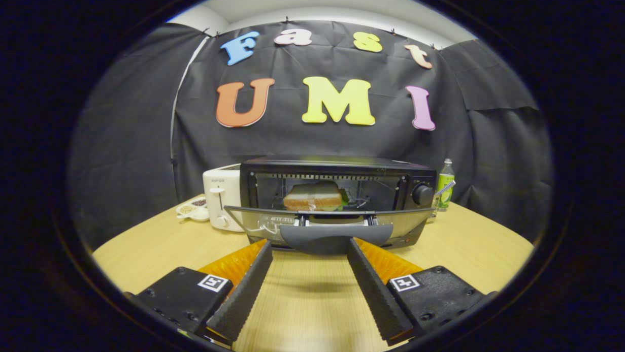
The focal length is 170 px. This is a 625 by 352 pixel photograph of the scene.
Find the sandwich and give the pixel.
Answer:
(313, 197)

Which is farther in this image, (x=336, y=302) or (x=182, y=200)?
(x=182, y=200)

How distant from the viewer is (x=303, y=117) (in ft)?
2.328

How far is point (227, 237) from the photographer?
31.7 centimetres

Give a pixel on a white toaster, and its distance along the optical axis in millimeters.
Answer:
(221, 201), 319 millimeters

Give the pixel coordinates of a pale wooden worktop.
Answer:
(135,252)

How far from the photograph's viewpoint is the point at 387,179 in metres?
0.238

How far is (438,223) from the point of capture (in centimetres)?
35.2

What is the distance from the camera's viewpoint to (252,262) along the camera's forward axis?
100 mm

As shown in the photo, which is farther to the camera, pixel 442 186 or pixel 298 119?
pixel 298 119

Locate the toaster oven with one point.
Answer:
(338, 188)

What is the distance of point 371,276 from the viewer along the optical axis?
8.1 cm

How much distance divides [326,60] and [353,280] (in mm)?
1062

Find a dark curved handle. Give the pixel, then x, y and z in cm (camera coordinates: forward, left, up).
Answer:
[336, 236], at (14.5, -2.2, -6.5)

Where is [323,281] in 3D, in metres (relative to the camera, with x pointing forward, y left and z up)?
(0.205, -0.017, -0.184)

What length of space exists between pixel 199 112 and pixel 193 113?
0.128 ft

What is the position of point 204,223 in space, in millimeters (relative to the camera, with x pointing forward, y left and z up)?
(360, 288, -143)

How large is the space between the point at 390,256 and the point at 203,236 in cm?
38.0

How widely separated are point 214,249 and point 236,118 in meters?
0.669

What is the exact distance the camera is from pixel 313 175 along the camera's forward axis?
23.7 cm

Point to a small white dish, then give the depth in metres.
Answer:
(194,210), 0.409 metres

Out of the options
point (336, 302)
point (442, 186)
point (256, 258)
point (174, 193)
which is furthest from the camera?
point (174, 193)

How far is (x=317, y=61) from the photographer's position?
708 millimetres
